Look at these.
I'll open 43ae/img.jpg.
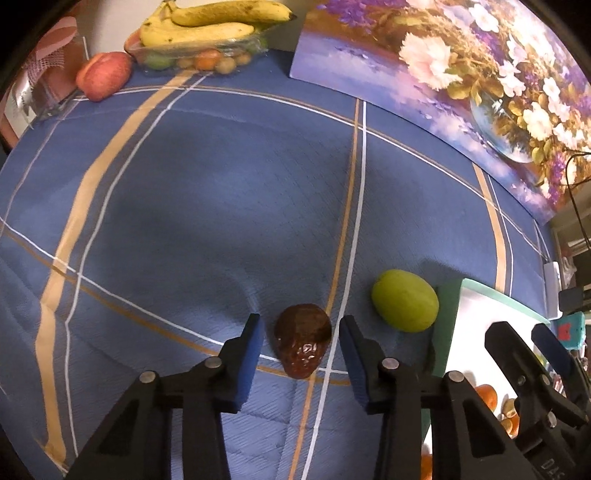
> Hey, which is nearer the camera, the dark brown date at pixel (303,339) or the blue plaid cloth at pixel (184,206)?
the dark brown date
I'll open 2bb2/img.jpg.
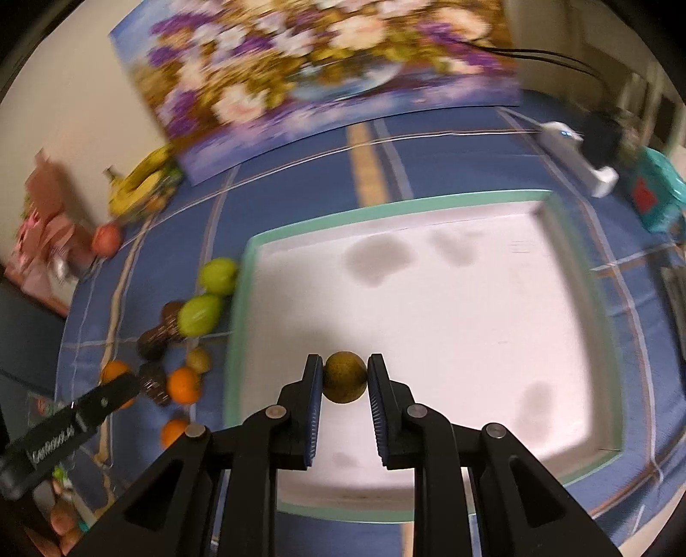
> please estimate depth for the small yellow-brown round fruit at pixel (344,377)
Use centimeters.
12.0 cm
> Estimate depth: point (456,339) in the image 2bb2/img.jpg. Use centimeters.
17.5 cm
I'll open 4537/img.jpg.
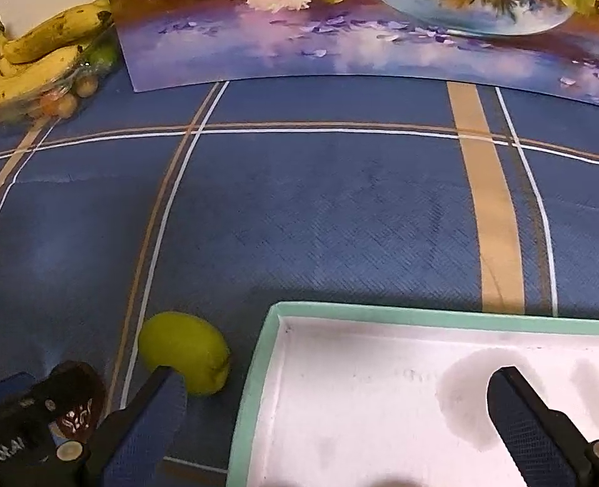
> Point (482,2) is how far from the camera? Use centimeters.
22.7 cm
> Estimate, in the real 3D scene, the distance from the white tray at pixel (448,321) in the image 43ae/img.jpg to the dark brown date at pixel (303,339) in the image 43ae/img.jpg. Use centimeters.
11.3 cm
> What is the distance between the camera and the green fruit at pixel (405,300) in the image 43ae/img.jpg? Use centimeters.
12.6 cm
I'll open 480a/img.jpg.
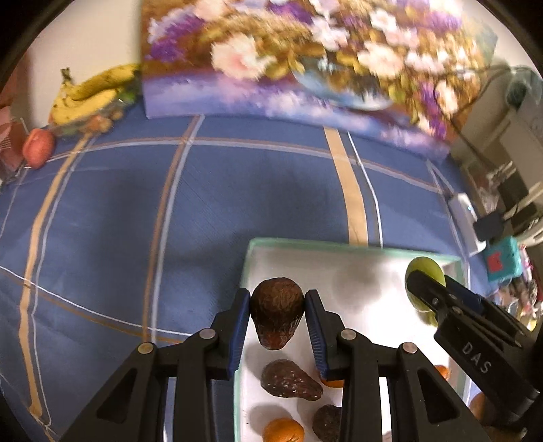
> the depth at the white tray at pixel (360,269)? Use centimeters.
19.8 cm
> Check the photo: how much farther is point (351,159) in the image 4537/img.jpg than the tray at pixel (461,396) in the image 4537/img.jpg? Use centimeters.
8.1 cm
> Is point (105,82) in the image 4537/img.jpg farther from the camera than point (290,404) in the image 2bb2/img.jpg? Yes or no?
yes
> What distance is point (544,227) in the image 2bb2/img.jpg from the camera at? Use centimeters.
18.3 cm
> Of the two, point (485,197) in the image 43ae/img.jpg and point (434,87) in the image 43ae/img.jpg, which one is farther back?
point (485,197) in the image 43ae/img.jpg
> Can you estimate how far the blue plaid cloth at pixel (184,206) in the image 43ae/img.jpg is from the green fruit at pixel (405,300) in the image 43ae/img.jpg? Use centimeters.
15.9 cm
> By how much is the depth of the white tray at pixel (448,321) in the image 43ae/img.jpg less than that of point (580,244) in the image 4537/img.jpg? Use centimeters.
5.1 cm
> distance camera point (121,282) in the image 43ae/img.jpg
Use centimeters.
12.0 cm
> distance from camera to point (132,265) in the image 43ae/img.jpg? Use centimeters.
12.5 cm
